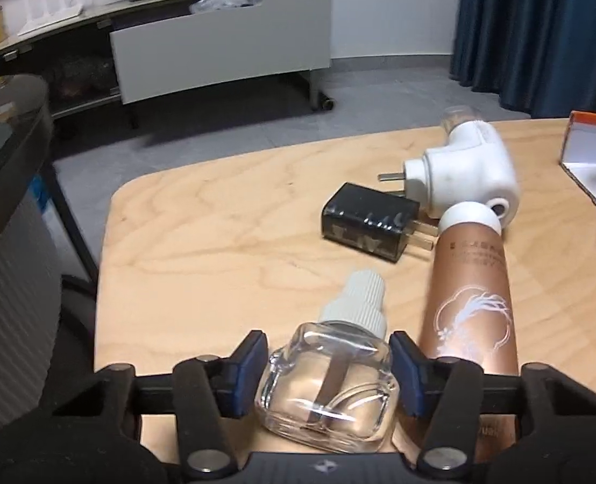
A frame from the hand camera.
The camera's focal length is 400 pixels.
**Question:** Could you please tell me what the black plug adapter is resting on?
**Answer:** The light wooden tabletop

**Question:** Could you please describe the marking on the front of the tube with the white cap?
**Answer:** It has a white design with flowing, branching lines inside a curved outline.

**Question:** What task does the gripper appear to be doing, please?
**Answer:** It appears to be grasping or placing a small clear bottle with a white ribbed top.

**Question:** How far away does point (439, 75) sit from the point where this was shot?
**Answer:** Approx. 168.4 cm.

